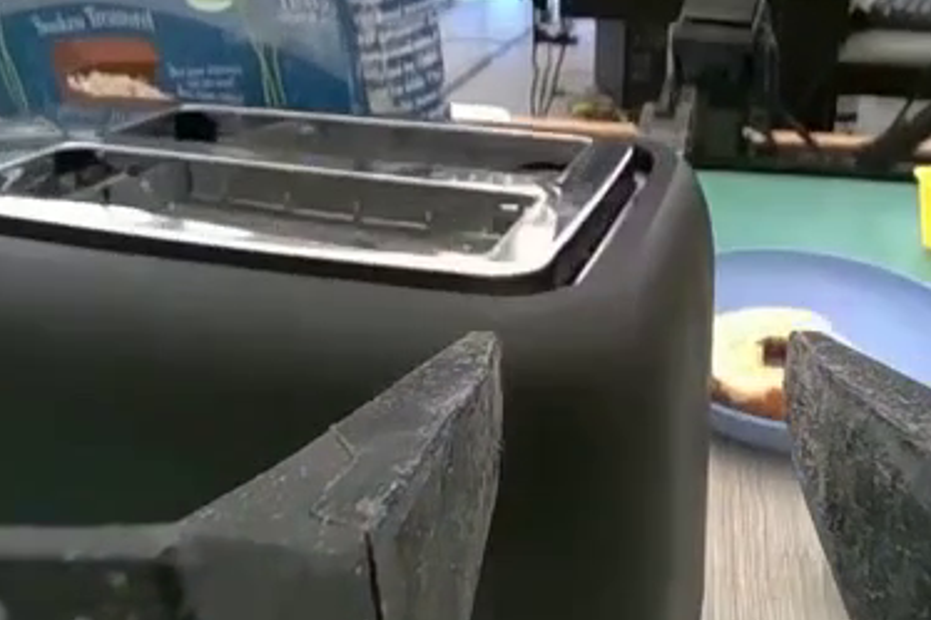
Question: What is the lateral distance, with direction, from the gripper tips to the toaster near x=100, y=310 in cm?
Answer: Left: 10.4 cm.

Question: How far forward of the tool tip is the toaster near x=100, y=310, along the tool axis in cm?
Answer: 4.6 cm.

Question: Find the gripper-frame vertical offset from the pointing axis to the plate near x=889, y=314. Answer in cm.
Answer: Down: 14.8 cm.

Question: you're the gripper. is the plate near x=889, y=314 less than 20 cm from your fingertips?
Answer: No.

